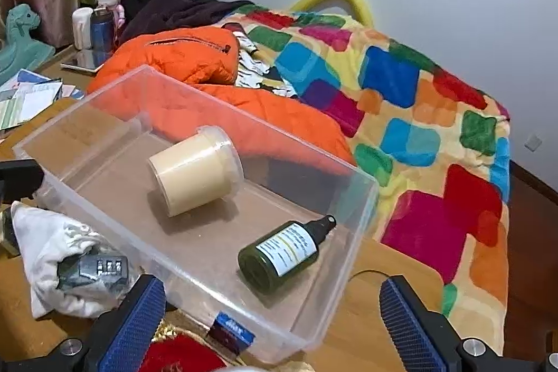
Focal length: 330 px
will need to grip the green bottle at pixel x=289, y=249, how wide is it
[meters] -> Something like 0.037 meters.
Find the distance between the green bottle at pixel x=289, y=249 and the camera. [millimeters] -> It's 233 millimeters away.
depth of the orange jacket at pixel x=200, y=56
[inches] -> About 16.6 inches.
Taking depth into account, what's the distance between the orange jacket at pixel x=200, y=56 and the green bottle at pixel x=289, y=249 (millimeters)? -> approx 321 millimeters
